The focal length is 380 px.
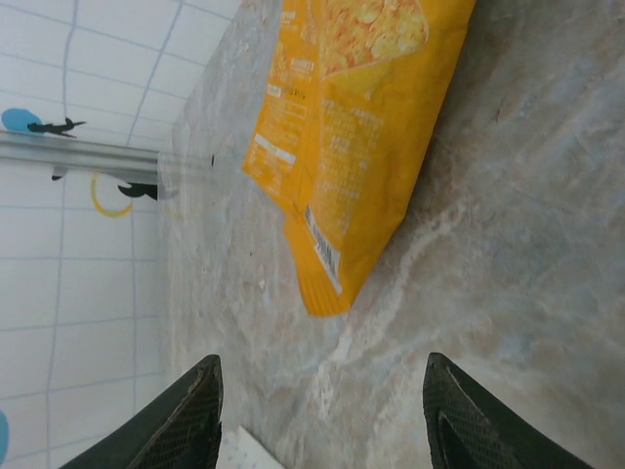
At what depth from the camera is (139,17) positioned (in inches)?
12.69

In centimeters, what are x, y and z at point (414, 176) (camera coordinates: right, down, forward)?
(3.1, -1.9, 12.1)

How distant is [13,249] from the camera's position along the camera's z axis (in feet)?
1.659

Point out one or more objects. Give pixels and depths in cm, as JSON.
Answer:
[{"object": "grey marbled tabletop", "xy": [508, 293], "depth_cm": 10.3}, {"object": "flat orange-yellow snack packet", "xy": [342, 127], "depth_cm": 12.1}]

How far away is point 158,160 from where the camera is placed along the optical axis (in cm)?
55.1

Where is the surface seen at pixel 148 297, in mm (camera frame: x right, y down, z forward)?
(-257, 96, 585)

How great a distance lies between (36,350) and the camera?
0.500m

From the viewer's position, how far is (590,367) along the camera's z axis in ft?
0.281

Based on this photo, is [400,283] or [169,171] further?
[169,171]

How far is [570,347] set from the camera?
8.9 cm

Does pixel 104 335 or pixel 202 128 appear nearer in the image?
pixel 202 128

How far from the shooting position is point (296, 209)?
0.598 feet

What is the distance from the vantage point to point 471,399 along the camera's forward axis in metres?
0.069

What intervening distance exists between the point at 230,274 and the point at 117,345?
37.3 centimetres

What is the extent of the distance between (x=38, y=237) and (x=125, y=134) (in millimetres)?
186

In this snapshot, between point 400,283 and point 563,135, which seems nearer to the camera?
point 563,135

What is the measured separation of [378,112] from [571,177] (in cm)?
5.4
